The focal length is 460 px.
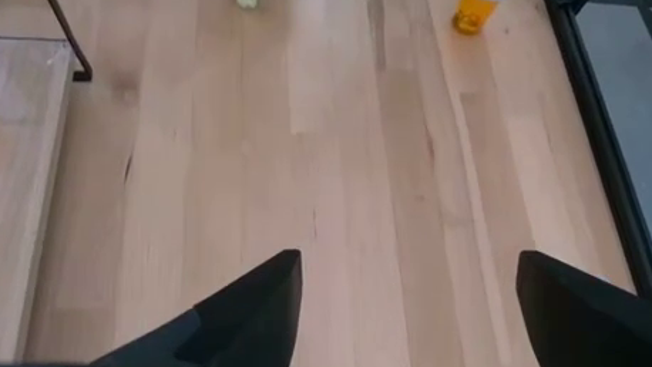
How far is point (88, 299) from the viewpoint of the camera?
0.38 meters

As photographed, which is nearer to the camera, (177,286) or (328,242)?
(177,286)

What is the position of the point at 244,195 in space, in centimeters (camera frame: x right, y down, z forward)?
(-7.3, 1.1, 42.8)

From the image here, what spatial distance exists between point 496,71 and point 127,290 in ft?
1.46

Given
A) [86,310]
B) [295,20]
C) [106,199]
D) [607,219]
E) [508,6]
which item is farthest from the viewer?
[508,6]

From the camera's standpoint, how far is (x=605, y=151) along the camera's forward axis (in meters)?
0.48

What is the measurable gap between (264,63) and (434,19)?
21.7 centimetres

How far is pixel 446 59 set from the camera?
0.53 m

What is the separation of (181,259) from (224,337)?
348 millimetres

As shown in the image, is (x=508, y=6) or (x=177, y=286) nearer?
(x=177, y=286)

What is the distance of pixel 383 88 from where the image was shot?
0.50m

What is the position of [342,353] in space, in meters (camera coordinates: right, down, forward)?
(0.014, 0.141, 0.377)

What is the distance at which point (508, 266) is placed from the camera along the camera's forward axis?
0.42 meters

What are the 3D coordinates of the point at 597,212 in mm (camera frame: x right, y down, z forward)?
(287, 31, 461)

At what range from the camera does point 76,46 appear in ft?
1.41

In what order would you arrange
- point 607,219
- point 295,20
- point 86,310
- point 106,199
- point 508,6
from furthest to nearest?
1. point 508,6
2. point 295,20
3. point 607,219
4. point 106,199
5. point 86,310

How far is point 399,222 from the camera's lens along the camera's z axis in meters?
0.43

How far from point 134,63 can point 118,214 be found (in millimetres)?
160

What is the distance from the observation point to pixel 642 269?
1.397ft

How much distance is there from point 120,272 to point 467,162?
1.110 feet

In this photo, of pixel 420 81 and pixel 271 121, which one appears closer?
pixel 271 121

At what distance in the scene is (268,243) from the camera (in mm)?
411

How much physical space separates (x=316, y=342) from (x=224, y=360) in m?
0.33
